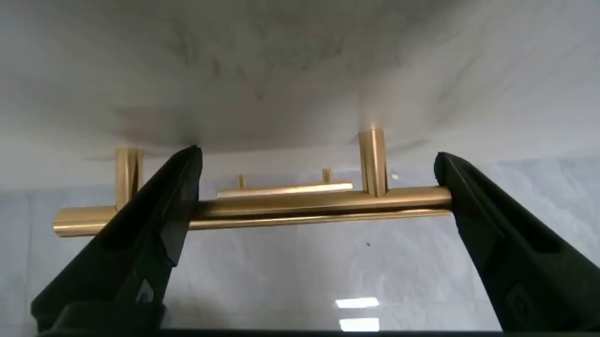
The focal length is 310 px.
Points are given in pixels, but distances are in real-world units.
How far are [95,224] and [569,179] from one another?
2.107 ft

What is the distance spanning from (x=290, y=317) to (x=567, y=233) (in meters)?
0.49

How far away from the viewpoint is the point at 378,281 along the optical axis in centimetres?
51.4

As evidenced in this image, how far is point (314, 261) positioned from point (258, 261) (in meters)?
0.09

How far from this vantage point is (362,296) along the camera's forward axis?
1.690ft

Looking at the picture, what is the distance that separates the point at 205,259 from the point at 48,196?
0.957ft

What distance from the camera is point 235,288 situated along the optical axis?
0.51 metres

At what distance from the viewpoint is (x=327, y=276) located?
20.13 inches

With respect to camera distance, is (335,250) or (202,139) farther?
(335,250)

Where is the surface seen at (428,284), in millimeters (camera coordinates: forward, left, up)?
(514, -220, -196)

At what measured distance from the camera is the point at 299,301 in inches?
20.20

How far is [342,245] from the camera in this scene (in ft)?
1.67

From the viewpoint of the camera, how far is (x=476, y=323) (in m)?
0.51

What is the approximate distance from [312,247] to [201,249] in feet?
0.60

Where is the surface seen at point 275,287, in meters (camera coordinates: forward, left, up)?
(0.511, 0.039, -0.201)

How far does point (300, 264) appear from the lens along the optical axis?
0.51 meters

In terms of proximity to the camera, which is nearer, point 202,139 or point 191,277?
point 202,139

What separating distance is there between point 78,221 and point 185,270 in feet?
1.34

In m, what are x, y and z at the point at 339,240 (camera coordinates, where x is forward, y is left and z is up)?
(0.507, -0.068, -0.120)

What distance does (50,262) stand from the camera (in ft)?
1.68

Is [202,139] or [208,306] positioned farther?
[208,306]
